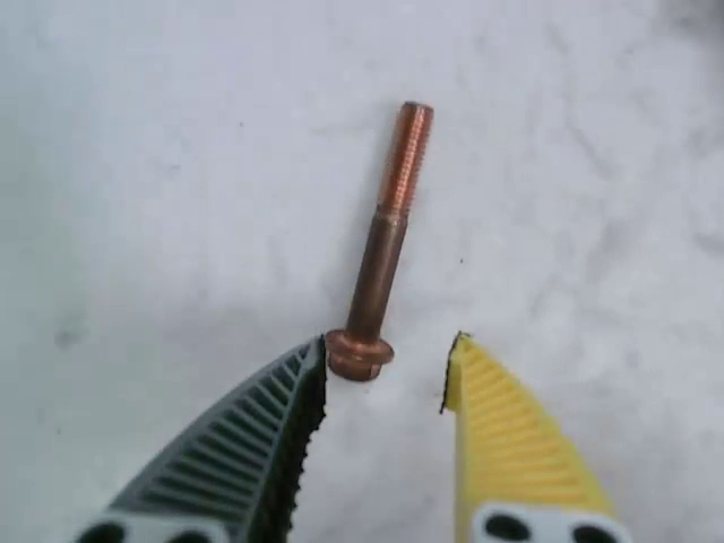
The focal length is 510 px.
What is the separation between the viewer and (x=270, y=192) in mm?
159

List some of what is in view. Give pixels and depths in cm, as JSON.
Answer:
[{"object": "copper bolt", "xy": [379, 242], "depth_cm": 14.9}]

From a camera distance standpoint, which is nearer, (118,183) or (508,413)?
(508,413)

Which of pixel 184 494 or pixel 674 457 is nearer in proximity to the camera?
pixel 184 494

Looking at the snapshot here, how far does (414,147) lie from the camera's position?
5.68 inches

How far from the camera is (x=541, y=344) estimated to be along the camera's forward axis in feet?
0.535

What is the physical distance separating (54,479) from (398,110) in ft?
0.593

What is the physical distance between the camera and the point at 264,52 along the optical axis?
15.0 centimetres

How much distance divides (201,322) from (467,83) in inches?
4.43

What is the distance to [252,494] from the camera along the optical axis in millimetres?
82

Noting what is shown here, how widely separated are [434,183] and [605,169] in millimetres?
49

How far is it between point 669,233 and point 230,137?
135 millimetres

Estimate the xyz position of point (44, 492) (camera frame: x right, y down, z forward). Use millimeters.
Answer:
(-120, 83, 192)

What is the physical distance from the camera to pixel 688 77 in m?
0.142

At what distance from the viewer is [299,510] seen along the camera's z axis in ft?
0.605

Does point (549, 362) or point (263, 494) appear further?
point (549, 362)

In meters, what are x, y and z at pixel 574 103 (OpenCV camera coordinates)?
(0.060, -0.048, 0.146)

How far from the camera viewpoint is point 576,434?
0.169 meters
